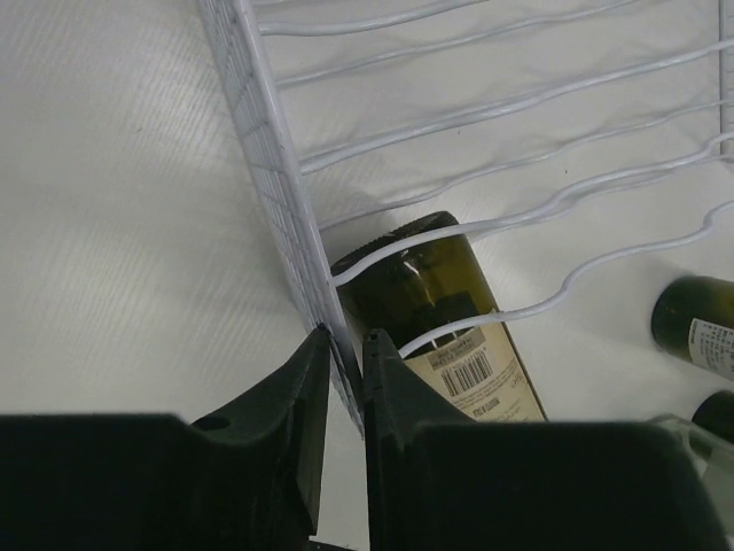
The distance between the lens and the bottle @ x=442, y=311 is 21.2 cm.
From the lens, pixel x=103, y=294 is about 24.5 cm away.
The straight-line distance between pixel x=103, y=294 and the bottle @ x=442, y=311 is 18.4 cm.
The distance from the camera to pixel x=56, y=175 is 22.6 cm.
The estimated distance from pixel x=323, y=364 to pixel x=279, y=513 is 5.3 cm.
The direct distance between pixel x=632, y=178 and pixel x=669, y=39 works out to 10.0 cm.
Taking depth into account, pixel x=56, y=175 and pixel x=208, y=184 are 7.3 cm apart.
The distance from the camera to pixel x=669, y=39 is 32.4 cm.
